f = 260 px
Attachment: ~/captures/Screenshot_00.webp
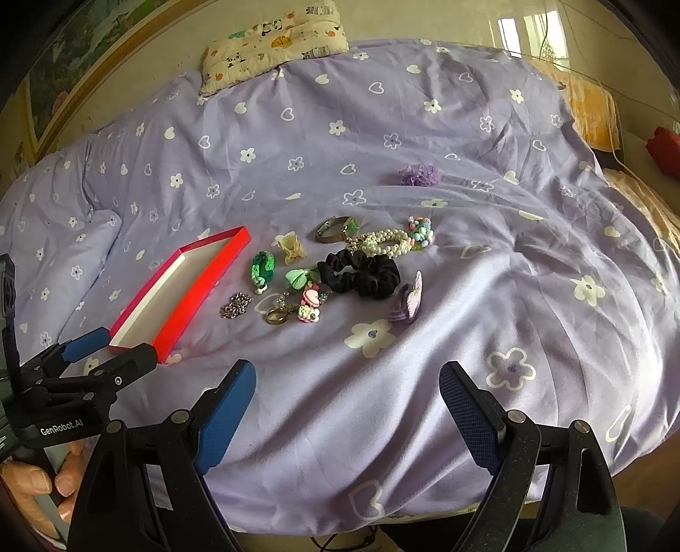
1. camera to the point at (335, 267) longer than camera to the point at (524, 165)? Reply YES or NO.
NO
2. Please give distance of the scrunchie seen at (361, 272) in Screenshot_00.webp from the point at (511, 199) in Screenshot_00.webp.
Around 29.7 cm, point to point.
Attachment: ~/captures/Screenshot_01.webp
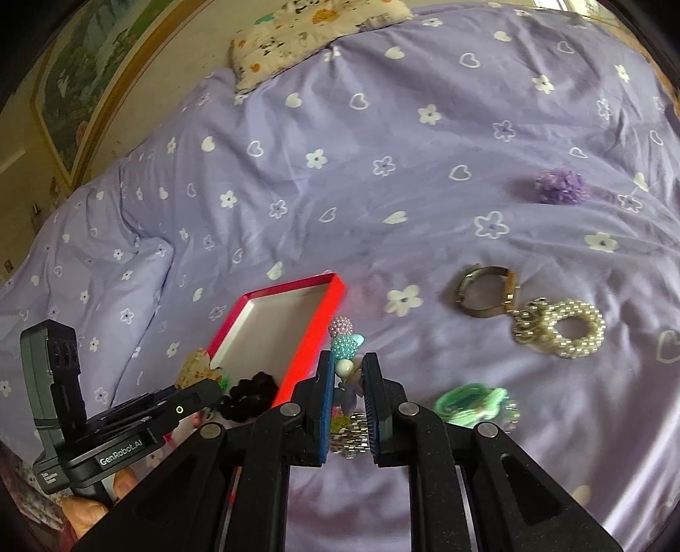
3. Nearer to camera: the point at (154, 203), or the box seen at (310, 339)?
The box seen at (310, 339) is nearer the lens.
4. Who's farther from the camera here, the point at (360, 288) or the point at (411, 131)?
The point at (411, 131) is further.
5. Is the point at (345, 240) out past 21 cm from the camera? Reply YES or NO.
YES
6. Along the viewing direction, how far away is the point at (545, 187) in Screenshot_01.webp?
About 24.8 cm from the camera.
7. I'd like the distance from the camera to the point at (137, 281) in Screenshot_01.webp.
I'd say 60.3 cm.
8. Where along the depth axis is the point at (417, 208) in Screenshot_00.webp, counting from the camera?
I'd estimate 36.2 cm.
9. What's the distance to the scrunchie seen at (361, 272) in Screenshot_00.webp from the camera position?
Depth: 28.0 cm.
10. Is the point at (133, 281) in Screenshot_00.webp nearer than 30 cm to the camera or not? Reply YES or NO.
NO
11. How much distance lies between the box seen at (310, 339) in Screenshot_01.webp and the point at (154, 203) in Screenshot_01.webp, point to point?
About 73.6 cm.
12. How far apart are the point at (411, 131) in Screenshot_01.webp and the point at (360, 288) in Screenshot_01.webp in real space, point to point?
33.1 cm or so.
